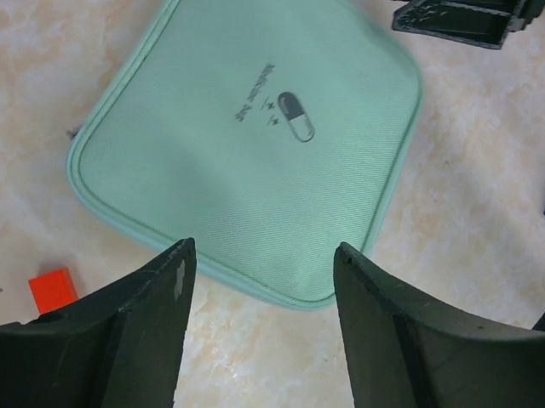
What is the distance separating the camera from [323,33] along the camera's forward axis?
29.3 centimetres

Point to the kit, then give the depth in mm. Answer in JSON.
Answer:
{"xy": [253, 153], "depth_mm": 262}

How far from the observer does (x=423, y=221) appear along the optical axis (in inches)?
17.28

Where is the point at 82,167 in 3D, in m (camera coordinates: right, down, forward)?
(-0.123, -0.024, 0.233)

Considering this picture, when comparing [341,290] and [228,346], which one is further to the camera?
[228,346]

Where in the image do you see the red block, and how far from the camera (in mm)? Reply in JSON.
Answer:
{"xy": [53, 289], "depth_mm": 282}

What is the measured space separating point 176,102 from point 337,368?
0.31 m

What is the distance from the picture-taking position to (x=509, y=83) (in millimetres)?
506

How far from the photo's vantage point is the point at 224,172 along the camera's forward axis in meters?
0.26

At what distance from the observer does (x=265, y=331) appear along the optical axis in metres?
0.36

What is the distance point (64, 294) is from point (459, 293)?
425 millimetres

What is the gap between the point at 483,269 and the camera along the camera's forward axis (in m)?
0.46

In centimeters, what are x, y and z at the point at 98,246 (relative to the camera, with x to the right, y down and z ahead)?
(-15.4, 3.8, 31.8)

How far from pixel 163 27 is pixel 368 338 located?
0.25m

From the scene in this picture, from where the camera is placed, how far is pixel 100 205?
23.0 cm

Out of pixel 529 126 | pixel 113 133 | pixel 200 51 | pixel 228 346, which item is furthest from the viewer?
pixel 529 126

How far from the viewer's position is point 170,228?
0.25 meters

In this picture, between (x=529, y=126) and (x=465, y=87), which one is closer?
(x=465, y=87)

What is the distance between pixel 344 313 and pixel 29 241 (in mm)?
285
